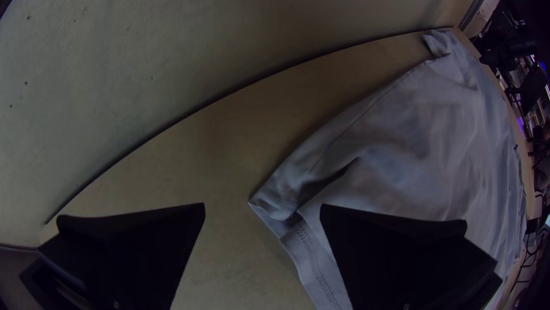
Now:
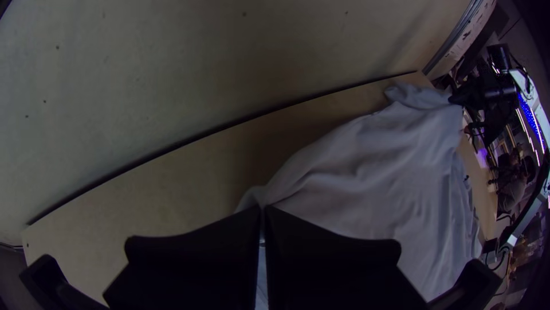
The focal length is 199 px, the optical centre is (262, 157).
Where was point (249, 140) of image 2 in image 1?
[290, 92]
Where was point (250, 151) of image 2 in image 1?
[292, 106]
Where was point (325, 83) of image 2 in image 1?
[370, 27]
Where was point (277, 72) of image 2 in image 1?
[314, 7]
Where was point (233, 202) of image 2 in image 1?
[275, 176]
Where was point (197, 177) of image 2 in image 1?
[224, 146]
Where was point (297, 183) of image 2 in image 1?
[360, 145]
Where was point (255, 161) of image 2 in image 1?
[301, 117]
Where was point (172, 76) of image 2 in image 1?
[172, 14]
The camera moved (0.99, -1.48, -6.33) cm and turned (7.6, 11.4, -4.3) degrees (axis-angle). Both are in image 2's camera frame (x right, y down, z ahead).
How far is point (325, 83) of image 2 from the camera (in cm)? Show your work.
Match in image 1: (370, 27)
Lens distortion: too large to triangulate
Estimated depth: about 32.2 cm
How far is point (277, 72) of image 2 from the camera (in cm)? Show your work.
Match in image 1: (314, 7)
Lens distortion: too large to triangulate
Estimated depth: about 24.0 cm
